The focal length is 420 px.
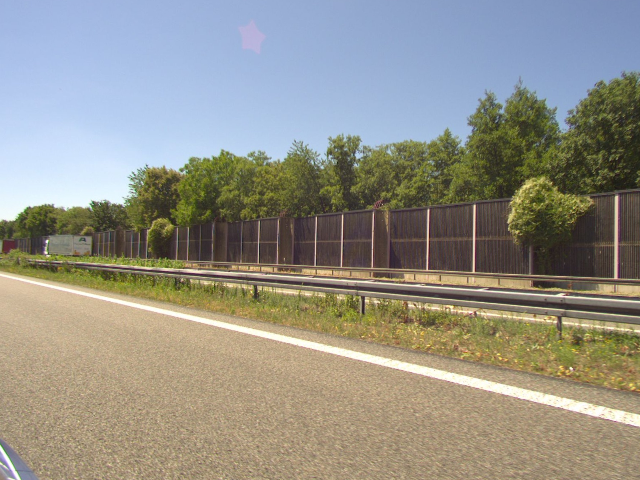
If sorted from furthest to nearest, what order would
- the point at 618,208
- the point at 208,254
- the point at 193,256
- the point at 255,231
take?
the point at 193,256, the point at 208,254, the point at 255,231, the point at 618,208

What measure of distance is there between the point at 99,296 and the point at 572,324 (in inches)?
531

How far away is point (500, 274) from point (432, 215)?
270 inches

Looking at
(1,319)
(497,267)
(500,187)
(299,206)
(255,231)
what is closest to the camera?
(1,319)

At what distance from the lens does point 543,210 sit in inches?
945

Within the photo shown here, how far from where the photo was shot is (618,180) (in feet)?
77.6

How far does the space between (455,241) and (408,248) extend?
4.39 m

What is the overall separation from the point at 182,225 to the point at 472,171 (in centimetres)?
3732

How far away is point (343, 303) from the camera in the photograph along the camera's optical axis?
11424mm

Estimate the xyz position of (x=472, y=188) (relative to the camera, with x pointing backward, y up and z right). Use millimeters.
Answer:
(-31162, 3691, 11367)

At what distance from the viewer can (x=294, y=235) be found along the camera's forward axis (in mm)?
42972

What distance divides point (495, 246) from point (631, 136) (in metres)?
9.47

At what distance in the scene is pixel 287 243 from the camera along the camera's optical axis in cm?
4349

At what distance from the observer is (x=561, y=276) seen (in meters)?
25.0

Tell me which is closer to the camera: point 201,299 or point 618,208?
point 201,299

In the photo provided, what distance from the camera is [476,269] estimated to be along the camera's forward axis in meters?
27.9

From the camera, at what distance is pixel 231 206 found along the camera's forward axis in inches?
1930

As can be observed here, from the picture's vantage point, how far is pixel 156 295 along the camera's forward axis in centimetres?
1373

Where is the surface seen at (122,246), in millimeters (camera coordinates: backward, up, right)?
(-75572, -1073, -34273)

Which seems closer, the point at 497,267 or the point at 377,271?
the point at 497,267

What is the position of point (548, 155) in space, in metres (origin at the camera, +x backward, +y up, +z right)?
(-27.60, 5.49, 15.19)

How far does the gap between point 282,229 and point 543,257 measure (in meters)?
25.2

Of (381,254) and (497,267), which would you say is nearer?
(497,267)
